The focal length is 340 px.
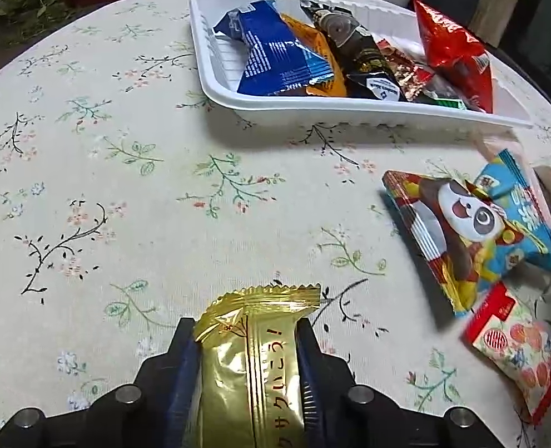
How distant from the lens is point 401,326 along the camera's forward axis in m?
0.16

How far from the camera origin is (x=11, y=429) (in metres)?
0.05

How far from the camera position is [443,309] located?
0.16 m

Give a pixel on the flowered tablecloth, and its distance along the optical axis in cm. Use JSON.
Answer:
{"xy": [77, 175], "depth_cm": 17.8}

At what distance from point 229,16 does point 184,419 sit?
0.30 metres

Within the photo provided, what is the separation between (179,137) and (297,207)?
8.7cm

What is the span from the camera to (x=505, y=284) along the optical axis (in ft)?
0.58

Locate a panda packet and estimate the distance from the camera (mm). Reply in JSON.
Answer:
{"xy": [449, 231], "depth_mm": 158}

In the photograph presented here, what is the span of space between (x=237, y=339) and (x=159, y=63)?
24.4cm

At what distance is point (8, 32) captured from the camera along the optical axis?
1222 mm

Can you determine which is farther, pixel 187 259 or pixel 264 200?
pixel 264 200

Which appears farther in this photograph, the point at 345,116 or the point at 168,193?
the point at 345,116

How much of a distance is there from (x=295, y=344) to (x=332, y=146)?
0.15 metres

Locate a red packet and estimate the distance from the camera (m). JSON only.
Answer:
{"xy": [457, 53], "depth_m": 0.261}

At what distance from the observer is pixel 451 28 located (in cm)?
26.3

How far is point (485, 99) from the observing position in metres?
0.27

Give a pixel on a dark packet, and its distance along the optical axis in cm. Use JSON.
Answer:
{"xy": [360, 53], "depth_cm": 24.2}

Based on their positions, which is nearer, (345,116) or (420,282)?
(420,282)

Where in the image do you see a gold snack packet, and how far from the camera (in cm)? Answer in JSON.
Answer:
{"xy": [254, 403], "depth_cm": 9.3}

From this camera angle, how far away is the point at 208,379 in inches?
3.85

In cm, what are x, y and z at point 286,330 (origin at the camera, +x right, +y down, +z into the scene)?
(0.4, 3.6, 11.4)

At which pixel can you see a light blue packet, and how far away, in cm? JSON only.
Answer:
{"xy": [519, 221], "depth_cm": 16.9}

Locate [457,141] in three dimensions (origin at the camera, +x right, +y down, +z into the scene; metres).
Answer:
(0.153, -0.070, 0.253)
